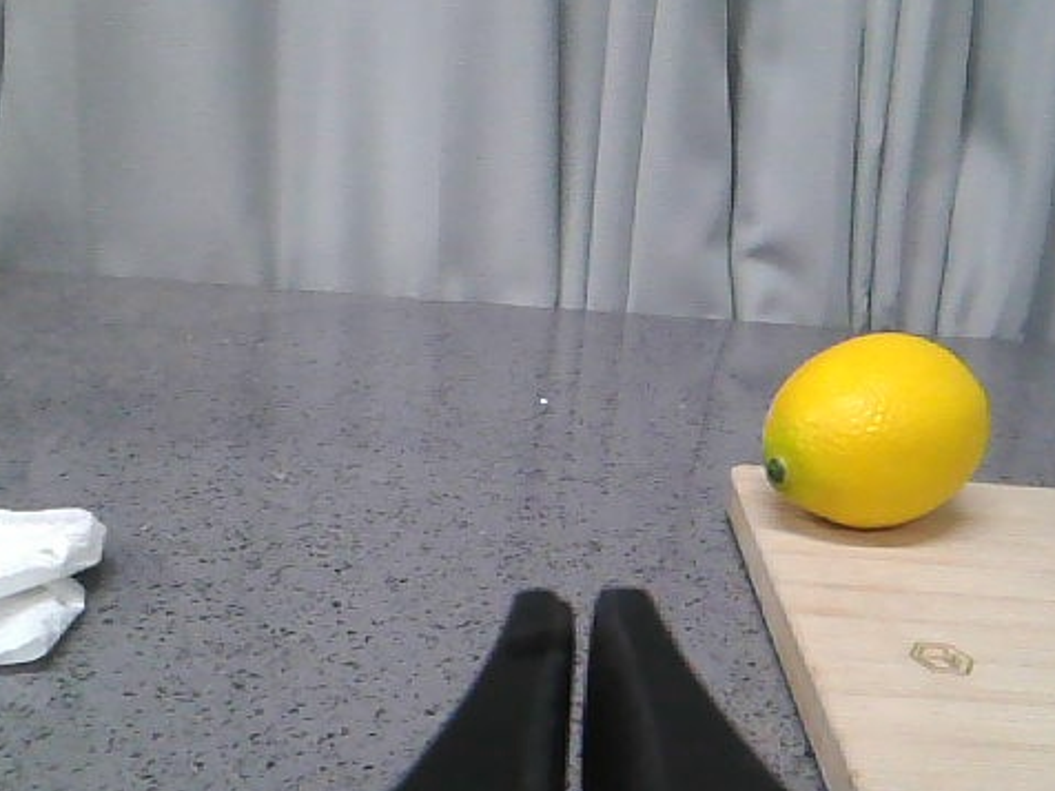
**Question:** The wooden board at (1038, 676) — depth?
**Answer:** 31 cm

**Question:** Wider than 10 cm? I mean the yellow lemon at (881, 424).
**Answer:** No

